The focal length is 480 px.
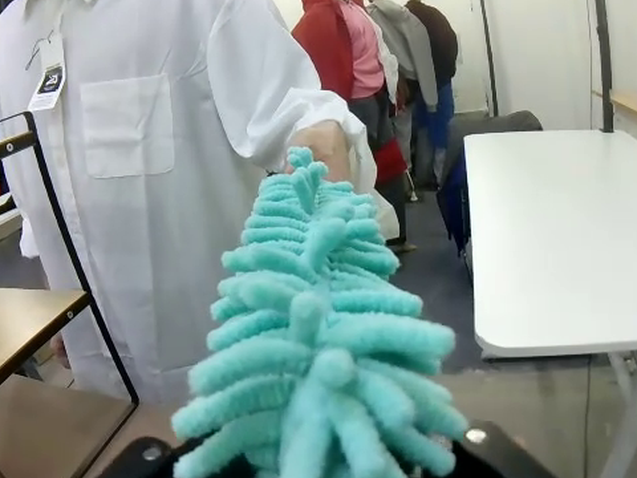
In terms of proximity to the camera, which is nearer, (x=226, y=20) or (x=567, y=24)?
(x=226, y=20)

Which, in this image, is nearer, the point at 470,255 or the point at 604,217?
the point at 604,217

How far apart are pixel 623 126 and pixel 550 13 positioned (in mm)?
1406

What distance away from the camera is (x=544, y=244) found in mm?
753

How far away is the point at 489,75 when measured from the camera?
3170 mm

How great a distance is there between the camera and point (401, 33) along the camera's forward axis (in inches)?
111.15

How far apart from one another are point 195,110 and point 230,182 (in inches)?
4.14

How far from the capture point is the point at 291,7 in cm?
528.3

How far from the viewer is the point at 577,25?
9.284 ft

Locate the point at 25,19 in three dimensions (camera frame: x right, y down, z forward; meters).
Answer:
(-0.423, -0.324, 0.554)

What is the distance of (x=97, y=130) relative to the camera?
1.825 ft

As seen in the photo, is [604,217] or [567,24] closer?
[604,217]

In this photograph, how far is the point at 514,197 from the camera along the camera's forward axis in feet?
3.190

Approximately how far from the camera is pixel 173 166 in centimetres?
59.6

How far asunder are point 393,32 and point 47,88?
8.696 ft

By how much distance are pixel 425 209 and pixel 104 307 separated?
2.770m

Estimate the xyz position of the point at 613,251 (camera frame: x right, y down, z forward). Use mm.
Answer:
(491, 20, 691)

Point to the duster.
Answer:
(320, 364)
